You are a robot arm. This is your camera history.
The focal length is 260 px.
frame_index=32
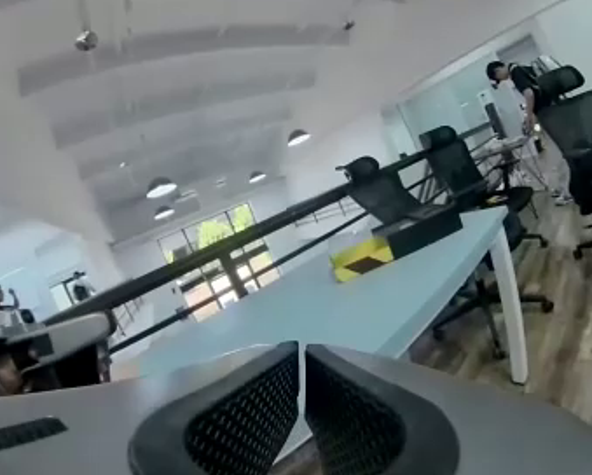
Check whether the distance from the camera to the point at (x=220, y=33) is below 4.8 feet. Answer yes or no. no
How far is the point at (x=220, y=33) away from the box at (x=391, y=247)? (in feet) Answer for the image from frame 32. 13.5 feet
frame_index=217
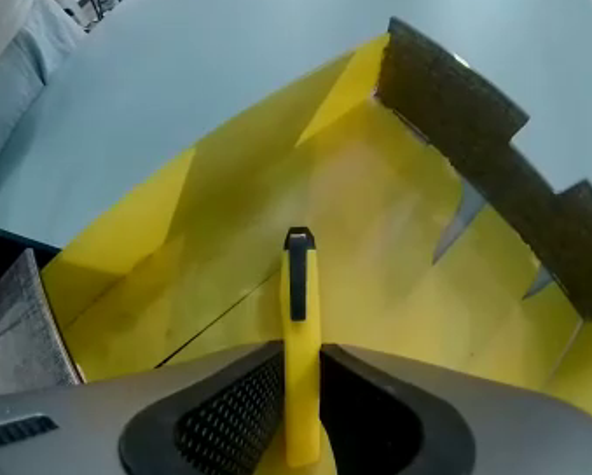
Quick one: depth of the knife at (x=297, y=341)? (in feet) 0.4 feet
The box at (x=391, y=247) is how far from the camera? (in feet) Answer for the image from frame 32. 2.5 feet
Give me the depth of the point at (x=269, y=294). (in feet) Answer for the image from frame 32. 3.4 feet
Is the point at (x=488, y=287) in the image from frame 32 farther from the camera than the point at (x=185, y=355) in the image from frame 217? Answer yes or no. yes
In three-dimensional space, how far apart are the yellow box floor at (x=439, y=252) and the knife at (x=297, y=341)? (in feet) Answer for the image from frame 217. 0.3 feet
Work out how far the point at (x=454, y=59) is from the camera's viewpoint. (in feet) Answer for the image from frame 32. 10.7 feet
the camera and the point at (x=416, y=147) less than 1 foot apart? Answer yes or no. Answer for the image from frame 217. yes
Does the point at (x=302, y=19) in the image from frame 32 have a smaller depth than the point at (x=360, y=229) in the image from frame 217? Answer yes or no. no
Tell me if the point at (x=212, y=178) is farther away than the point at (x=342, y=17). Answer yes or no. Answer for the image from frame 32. yes
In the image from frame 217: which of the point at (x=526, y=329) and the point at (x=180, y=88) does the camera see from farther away the point at (x=180, y=88)
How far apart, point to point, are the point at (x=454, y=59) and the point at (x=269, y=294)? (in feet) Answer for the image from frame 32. 15.1 feet
